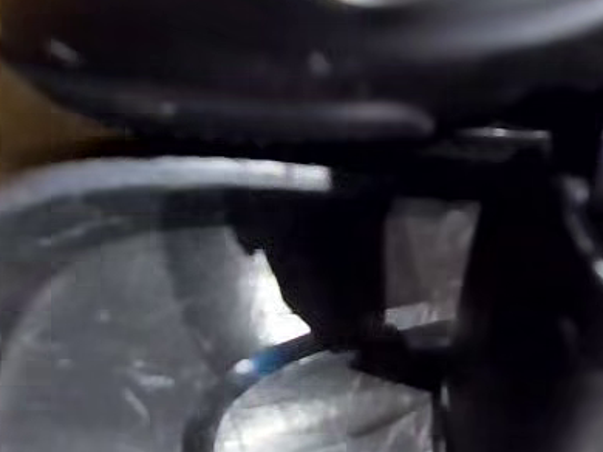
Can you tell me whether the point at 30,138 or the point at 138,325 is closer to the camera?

the point at 30,138

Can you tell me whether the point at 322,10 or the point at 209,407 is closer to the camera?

the point at 322,10

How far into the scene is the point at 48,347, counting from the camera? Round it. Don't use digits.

nine centimetres

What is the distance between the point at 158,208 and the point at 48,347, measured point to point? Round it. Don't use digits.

three centimetres

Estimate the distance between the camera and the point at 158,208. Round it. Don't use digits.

eight centimetres

